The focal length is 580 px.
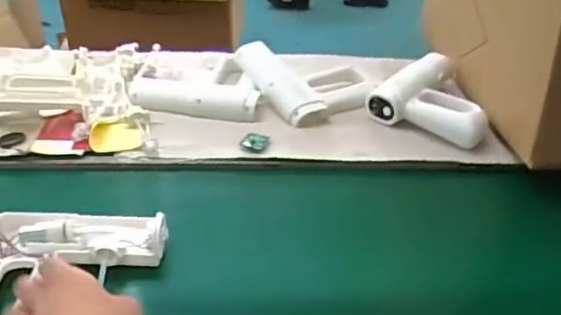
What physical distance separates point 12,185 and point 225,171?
282mm

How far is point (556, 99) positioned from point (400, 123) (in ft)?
0.771

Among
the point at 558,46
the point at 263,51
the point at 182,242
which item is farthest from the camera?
the point at 263,51

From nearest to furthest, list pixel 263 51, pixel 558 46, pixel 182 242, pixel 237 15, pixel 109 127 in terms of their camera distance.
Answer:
pixel 558 46 → pixel 182 242 → pixel 109 127 → pixel 263 51 → pixel 237 15

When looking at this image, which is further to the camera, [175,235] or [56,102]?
[56,102]

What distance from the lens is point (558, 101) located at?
0.736 metres

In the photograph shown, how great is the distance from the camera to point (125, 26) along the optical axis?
1.612 meters

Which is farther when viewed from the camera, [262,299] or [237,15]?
[237,15]

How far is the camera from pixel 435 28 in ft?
3.524

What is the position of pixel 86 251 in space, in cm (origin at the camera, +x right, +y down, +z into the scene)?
(-21.4, 10.4, 64.5)

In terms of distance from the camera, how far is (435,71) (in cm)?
96.7

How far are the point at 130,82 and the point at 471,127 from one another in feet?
1.774

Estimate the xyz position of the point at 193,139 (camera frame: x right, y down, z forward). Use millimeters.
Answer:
(-128, -26, 855)

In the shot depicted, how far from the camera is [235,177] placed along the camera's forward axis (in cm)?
81.3

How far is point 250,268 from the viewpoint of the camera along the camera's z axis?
0.745 metres

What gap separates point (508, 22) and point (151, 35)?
3.507ft

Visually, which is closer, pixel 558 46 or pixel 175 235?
pixel 558 46

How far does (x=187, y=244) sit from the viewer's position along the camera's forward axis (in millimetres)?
771

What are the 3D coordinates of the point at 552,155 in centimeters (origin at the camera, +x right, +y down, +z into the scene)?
(35.8, -0.3, 76.7)

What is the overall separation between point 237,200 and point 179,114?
204mm

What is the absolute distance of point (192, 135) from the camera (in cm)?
86.0

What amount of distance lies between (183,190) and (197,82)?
246 millimetres

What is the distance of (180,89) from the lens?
0.951 m
